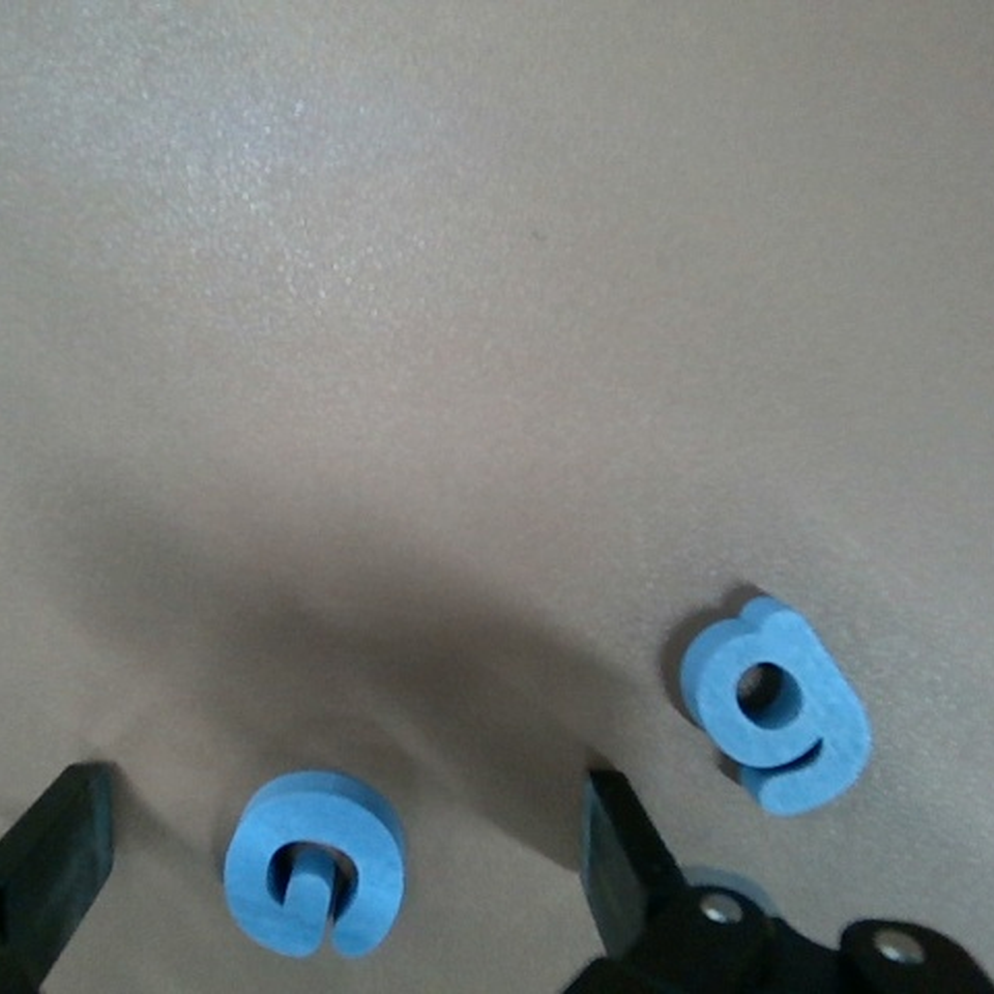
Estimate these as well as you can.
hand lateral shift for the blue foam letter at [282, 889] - 0.4 inches to the left
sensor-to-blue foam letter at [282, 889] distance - 5.7 inches
